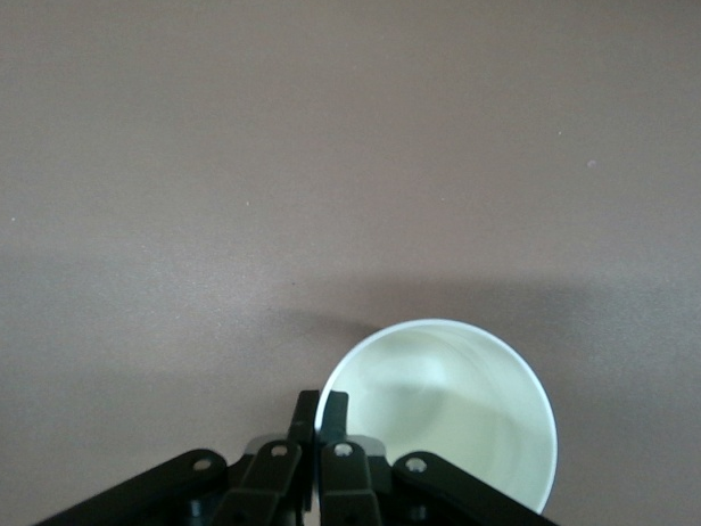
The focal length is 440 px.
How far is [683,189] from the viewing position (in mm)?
225

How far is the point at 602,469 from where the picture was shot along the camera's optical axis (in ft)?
0.697

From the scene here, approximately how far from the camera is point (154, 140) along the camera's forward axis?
23.2 centimetres

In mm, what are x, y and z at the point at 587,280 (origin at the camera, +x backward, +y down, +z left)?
(-221, 9, -120)

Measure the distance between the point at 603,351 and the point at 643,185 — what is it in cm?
8.8

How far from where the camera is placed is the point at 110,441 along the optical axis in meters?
0.218

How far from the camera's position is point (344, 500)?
9.1 centimetres

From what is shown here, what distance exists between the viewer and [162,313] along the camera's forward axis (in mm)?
223

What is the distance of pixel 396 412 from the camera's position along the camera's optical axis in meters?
0.215

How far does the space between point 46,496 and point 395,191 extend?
232mm

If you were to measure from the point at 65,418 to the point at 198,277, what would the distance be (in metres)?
0.097

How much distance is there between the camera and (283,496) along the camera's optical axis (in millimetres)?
98

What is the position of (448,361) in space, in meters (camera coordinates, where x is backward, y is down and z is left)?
(-0.206, 0.046, -0.046)

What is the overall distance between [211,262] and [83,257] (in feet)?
0.220
